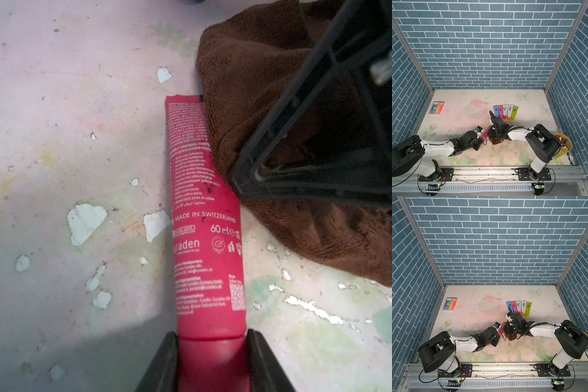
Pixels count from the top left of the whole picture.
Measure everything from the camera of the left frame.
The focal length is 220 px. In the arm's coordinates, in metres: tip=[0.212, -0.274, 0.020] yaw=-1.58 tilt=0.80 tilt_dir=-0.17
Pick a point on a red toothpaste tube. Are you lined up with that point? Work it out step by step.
Red toothpaste tube: at (204, 221)
Where the gripper would land if it went straight down: (213, 333)
Error right in the picture: about -0.005 m
Error up in the picture: about 0.044 m
Picture right, in the arm's axes = (cos(yaw), sin(yaw)) = (cos(-1.58), sin(-1.58)) = (-0.009, -1.000)
Picture up, in the arm's axes = (-sin(yaw), cos(yaw)) = (1.000, -0.009)
Move = error right * picture right + error up * picture up = -0.005 * (-0.009, -1.000) + 0.044 * (1.000, -0.009) = (0.044, 0.005) m
Target = tip + move = (0.212, -0.274) + (0.044, 0.005) = (0.256, -0.269) m
Length of the move = sqrt(0.044^2 + 0.005^2) = 0.044 m
Lined up (within 0.02 m)? 0.044 >= 0.02, so no
